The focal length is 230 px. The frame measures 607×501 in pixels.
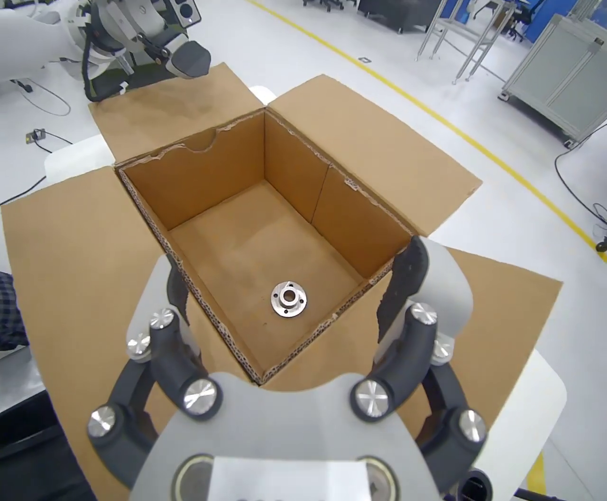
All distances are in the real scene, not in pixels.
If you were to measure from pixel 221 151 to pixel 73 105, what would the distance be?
196.6cm

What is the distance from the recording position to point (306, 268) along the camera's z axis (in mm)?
391

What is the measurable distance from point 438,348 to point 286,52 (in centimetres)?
291.5

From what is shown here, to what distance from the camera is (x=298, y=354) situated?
19.2 cm

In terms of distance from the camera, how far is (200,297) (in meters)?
0.209

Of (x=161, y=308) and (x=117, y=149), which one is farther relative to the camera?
(x=117, y=149)

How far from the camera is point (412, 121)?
200.4cm

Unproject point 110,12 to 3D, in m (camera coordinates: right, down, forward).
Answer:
(-0.207, -0.260, 0.227)

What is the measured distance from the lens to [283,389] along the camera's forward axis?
0.171m

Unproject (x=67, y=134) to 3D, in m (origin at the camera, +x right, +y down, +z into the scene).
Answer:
(-1.392, -0.651, 1.305)

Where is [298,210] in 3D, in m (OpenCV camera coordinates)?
(0.010, -0.056, 0.437)

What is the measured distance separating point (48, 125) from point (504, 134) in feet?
13.038

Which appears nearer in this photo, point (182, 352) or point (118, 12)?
point (182, 352)

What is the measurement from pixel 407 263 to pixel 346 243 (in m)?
0.293

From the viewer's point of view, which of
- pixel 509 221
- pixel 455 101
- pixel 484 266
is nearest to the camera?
pixel 484 266

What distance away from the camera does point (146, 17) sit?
24.5 cm

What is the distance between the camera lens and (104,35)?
255 mm

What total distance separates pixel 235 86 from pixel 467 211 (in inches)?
70.79

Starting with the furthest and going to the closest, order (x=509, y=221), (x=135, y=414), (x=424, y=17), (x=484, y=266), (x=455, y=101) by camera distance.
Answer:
1. (x=424, y=17)
2. (x=455, y=101)
3. (x=509, y=221)
4. (x=484, y=266)
5. (x=135, y=414)

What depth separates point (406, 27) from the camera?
3193 millimetres

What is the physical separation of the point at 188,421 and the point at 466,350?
17.9 centimetres

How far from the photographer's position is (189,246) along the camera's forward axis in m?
0.391

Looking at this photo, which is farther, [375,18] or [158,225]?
[375,18]
